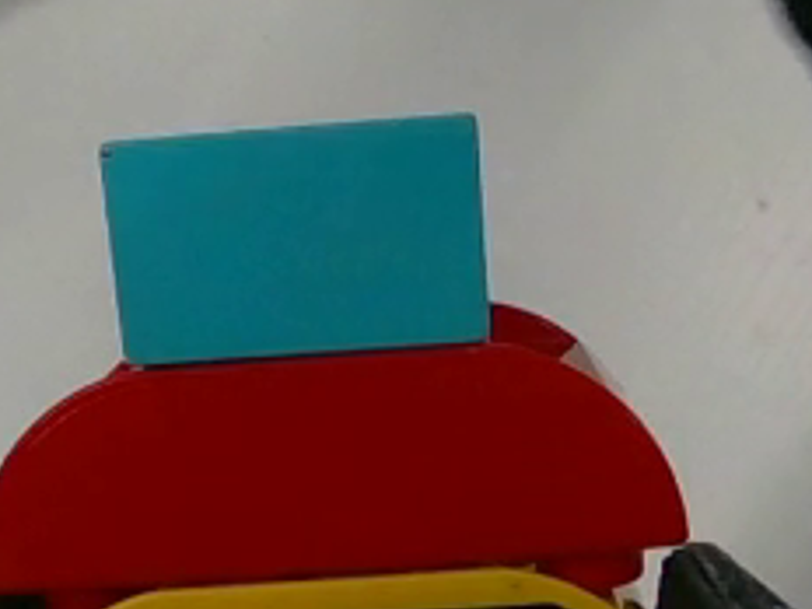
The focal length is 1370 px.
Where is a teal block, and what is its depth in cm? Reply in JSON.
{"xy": [313, 239], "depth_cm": 11.7}
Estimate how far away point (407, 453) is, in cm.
11.9
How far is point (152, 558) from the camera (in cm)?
12.1
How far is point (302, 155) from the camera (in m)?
0.12
